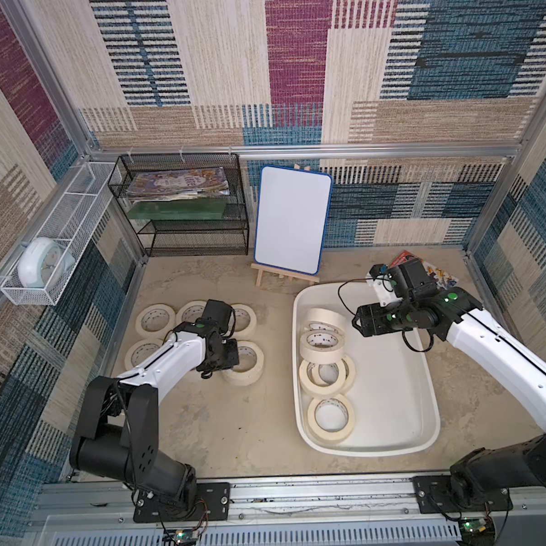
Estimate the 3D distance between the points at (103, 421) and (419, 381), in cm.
71.2
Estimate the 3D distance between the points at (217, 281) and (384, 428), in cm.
67.5
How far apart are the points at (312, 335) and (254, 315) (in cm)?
19.7
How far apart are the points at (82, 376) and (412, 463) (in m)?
0.867
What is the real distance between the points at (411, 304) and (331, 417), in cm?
38.8
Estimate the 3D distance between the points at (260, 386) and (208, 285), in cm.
40.8
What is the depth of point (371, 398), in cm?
88.3
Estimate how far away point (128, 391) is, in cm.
47.7
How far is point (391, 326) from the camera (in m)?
0.698
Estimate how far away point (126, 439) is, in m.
0.441
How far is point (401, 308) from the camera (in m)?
0.661
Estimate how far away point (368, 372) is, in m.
0.934
